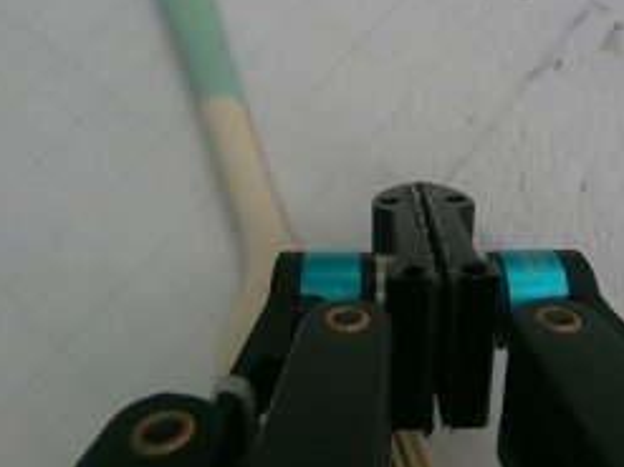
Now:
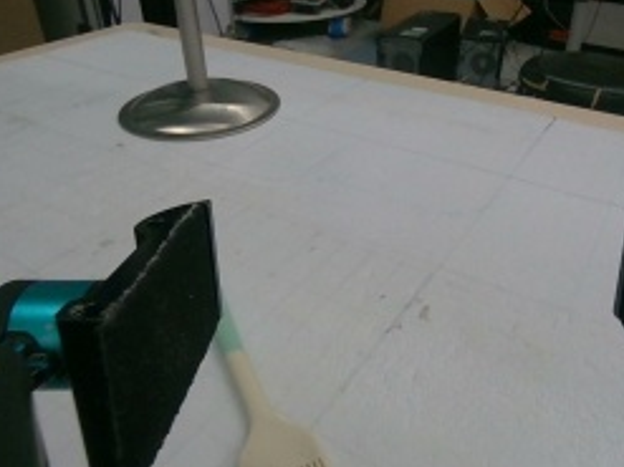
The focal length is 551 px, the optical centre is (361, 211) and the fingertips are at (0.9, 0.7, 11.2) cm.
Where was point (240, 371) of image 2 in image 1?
[229, 140]
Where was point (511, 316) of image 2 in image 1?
out of view
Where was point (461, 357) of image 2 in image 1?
out of view
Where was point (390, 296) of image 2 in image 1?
out of view
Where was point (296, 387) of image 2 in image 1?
[338, 190]
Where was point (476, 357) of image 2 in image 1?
out of view
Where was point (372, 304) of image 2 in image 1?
[504, 10]
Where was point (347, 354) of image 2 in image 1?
[446, 121]
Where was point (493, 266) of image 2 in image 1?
out of view
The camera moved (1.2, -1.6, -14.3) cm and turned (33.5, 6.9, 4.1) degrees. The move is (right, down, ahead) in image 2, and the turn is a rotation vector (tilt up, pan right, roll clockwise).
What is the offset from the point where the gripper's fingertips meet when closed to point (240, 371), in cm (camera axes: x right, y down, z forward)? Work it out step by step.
In image 1: (229, 140)
Lens distortion: small
With the camera's turn undone = (229, 140) rotated by (-33.5, -6.9, -4.1) degrees = (142, 501)
Shift in y = 501 − 371 = 130 px
Pixels from centre = 501 − 211 = 290 px
Depth = (focal length × move down − pixels from centre × move ahead) / shift = (551 × (-1.6) − 290 × (-14.3)) / 130 = (-881.6 − (-4147)) / 130 = 3265.4 / 130 = 25.1 cm
Right of the camera = (x − centre x) × depth / focal length = (240 − 361) × 25.1 / 551 = -5.5 cm
Down from the camera = (y − centre y) × depth / focal length = (371 − 211) × 25.1 / 551 = 7.3 cm
From the fingertips = (right, down, depth) − fingertips = (-5.5, 7.3, 25.1) − (0.9, 0.7, 11.2) = (-6.4, 6.6, 13.9) cm
Would the fingertips close on that exact spot? no
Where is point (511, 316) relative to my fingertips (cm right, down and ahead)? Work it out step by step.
In image 1: out of view, so can't triangulate
Depth by eye ≈ 28.4 cm
Right of the camera = (x − centre x) × depth / focal length = (511 − 361) × 28.4 / 551 = 7.7 cm
Down from the camera = (y − centre y) × depth / focal length = (316 − 211) × 28.4 / 551 = 5.4 cm
From the fingertips = (right, down, depth) − fingertips = (7.7, 5.4, 28.4) − (0.9, 0.7, 11.2) = (6.8, 4.7, 17.2) cm
Would the fingertips close on that exact spot? no
